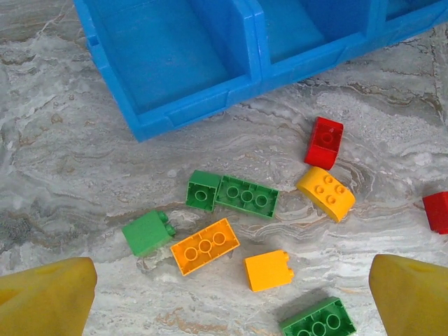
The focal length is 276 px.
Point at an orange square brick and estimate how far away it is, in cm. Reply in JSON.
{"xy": [268, 270], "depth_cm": 26.2}
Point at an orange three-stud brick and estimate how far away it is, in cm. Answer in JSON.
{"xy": [205, 246], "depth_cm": 28.2}
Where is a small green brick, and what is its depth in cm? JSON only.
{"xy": [203, 189], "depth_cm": 29.6}
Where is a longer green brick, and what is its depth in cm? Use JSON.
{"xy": [246, 197], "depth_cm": 30.4}
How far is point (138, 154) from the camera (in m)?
0.332
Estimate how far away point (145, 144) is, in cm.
33.6
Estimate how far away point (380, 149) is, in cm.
33.9
